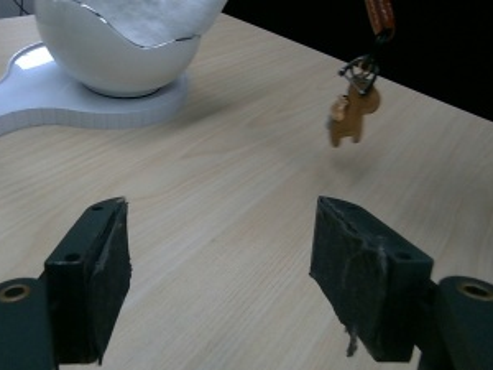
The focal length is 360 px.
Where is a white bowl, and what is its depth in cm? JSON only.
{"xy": [125, 69], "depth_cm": 26.8}
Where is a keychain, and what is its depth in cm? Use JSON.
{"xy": [357, 102], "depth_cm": 25.8}
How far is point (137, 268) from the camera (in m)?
0.201
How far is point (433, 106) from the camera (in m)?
0.435
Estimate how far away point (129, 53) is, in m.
0.257
